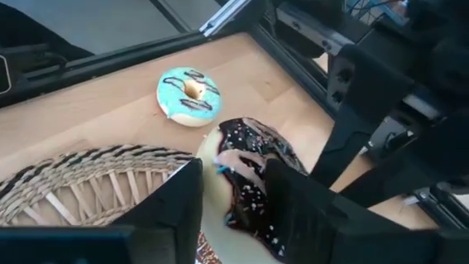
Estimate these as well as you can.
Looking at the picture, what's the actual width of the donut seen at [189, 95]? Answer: 8.0 centimeters
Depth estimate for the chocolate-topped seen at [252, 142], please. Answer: 11.7 centimeters
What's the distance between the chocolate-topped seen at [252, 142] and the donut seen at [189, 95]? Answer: 22.5 centimeters
